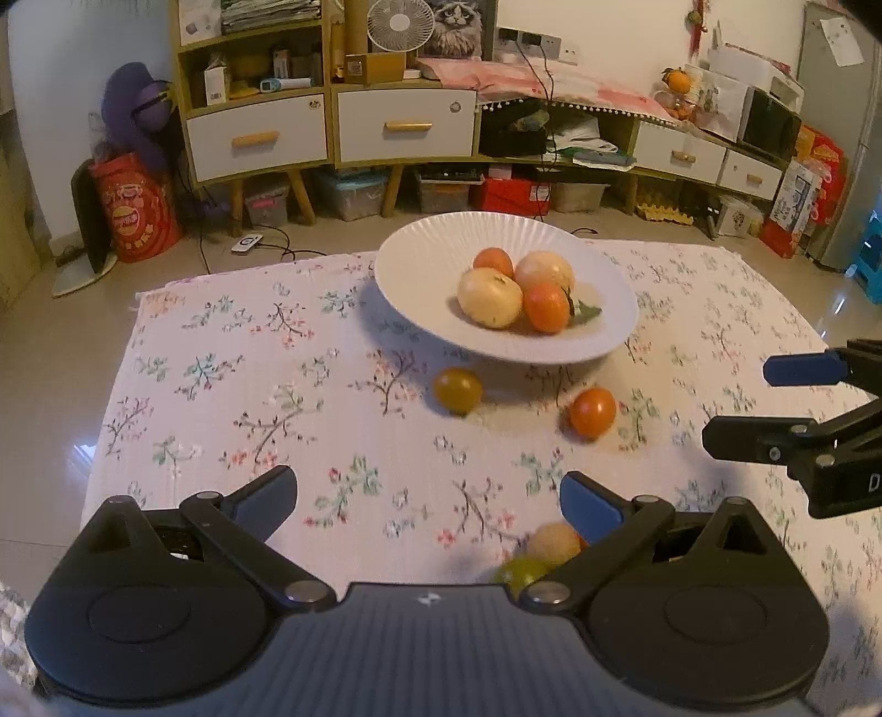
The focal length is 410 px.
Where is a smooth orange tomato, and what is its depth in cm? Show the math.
Pixel: (491, 257)
Opposite edges: (476, 255), (512, 265)
Span in pixels = √((512 − 476)² + (265 − 255)²) = 37 px
True span ≈ 3.1 cm
Distance from the camera = focal length × true span ÷ span in pixels = 410 × 3.1 ÷ 37 = 34.4 cm
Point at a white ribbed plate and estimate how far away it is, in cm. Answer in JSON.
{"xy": [420, 265], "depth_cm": 33.5}
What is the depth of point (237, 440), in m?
0.237
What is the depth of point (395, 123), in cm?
90.3
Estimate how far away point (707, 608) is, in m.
0.045
